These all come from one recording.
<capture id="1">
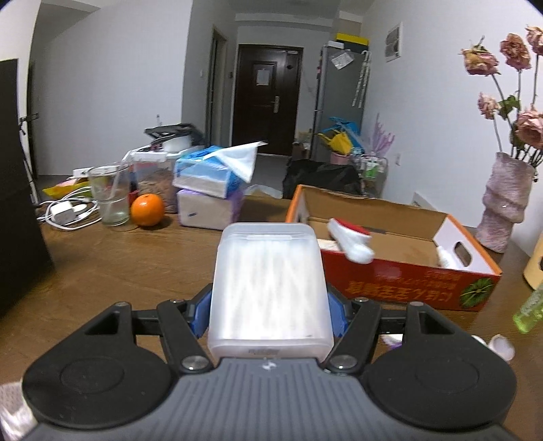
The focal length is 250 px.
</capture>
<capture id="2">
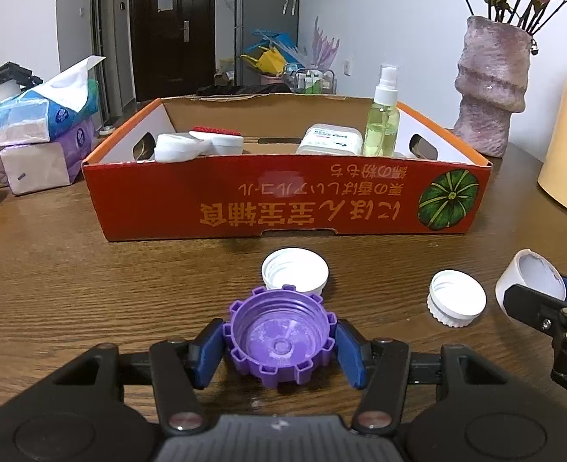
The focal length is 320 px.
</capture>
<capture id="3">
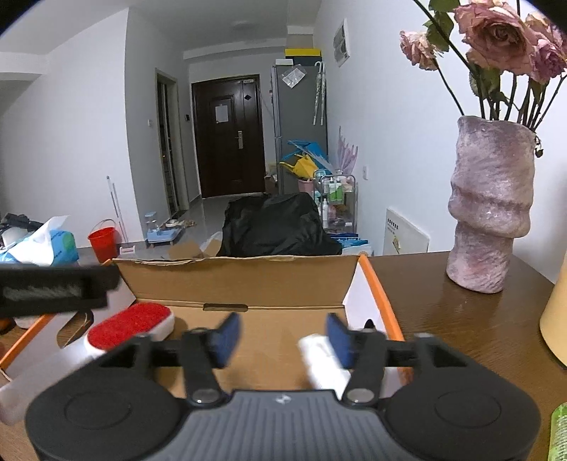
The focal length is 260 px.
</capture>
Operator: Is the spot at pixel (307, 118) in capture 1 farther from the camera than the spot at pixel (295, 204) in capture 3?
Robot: yes
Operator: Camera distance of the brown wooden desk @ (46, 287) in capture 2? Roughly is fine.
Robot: around 0.2m
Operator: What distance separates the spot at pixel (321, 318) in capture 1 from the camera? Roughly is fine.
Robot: around 0.1m
